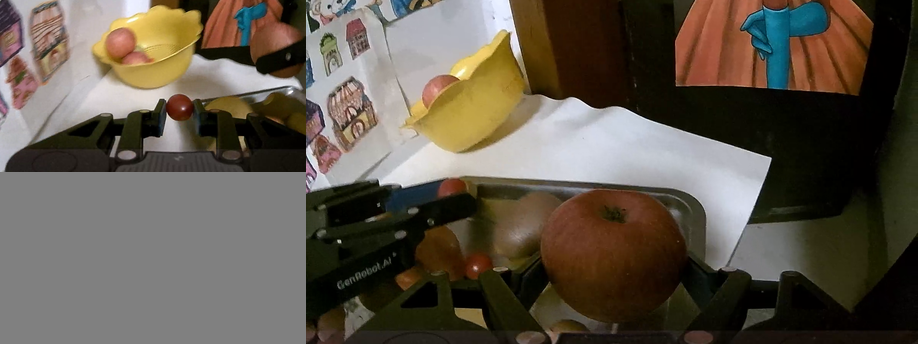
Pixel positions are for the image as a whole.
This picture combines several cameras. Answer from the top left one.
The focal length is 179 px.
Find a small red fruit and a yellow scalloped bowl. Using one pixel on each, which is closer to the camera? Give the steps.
Small red fruit: pixel (179, 107), depth ~ 14.3 cm
Yellow scalloped bowl: pixel (151, 71), depth ~ 29.3 cm
Comparison: 14.3 < 29.3
Closer to the camera: small red fruit
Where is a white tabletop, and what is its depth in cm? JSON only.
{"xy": [216, 74], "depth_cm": 43.6}
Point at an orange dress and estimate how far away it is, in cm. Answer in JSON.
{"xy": [250, 9], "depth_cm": 85.5}
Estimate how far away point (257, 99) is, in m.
0.338
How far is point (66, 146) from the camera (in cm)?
5.7
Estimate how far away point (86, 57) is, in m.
0.308
